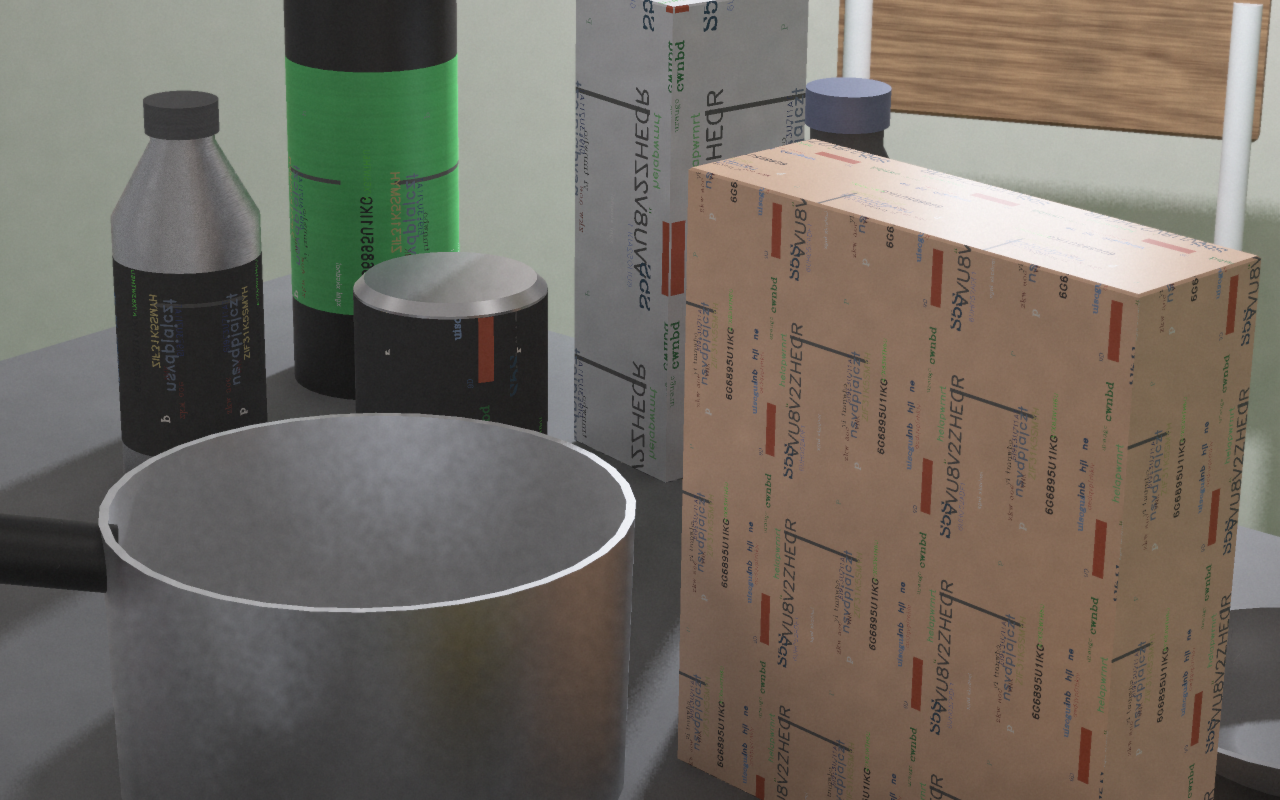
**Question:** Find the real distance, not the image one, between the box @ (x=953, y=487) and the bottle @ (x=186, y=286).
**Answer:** approximately 0.42 meters

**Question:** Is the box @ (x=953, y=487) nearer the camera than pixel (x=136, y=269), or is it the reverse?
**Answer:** the box @ (x=953, y=487)

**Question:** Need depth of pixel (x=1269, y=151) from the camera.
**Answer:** approximately 3.31 meters

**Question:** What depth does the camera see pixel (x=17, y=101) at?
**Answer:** approximately 3.77 meters

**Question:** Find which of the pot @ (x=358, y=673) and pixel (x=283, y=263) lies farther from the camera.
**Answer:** pixel (x=283, y=263)

